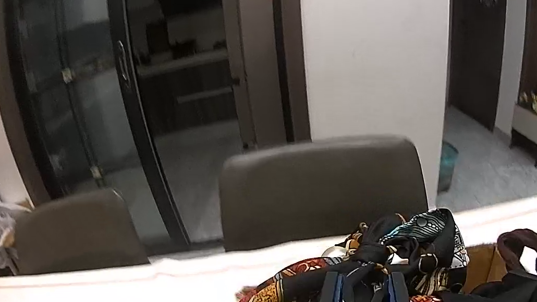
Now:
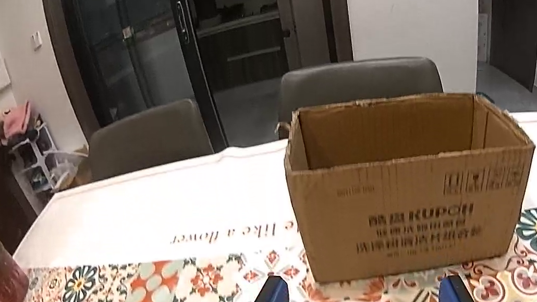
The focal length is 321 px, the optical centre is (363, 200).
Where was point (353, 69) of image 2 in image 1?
[314, 153]
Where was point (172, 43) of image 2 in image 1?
[114, 88]
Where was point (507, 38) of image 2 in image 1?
[466, 76]
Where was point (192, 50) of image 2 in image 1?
[133, 98]
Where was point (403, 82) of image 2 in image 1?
[376, 169]
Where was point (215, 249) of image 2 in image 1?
out of view
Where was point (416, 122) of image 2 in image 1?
hidden
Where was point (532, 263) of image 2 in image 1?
out of view
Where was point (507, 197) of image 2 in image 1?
out of view
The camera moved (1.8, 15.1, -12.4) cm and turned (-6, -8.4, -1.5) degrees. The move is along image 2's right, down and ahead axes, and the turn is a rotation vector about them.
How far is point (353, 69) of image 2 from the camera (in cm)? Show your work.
Same point in image 1: (314, 153)
Lens distortion: too large to triangulate
Depth by eye ≈ 67.7 cm
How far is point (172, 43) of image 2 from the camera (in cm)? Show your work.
Same point in image 1: (114, 88)
Lens distortion: too large to triangulate
Depth by eye ≈ 124.3 cm
